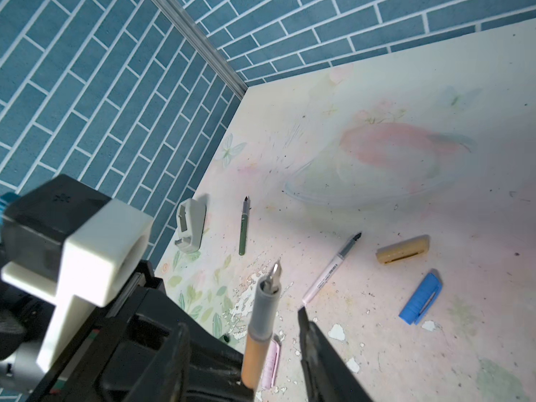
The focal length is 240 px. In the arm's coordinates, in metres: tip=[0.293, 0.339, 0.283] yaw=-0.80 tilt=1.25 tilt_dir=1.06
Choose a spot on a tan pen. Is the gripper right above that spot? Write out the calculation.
Tan pen: pixel (268, 291)
Spot straight below the gripper: (265, 341)
Offset right in the picture ≈ 0.013 m
Offset up in the picture ≈ 0.014 m
Picture right, in the arm's axes = (cos(yaw), sin(yaw)) = (cos(-0.80), sin(-0.80)) = (0.697, -0.717)
Picture up, in the arm's axes = (-sin(yaw), cos(yaw)) = (0.717, 0.697)
Move = offset right × picture right + offset up × picture up = 0.013 × (0.697, -0.717) + 0.014 × (0.717, 0.697) = (0.019, 0.000) m
Target = tip + move = (0.293, 0.339) + (0.019, 0.000) = (0.312, 0.339) m
Distance to move = √(0.019² + 0.000²) = 0.019 m
Lined up (within 0.02 m)? 0.019 < 0.02, so yes
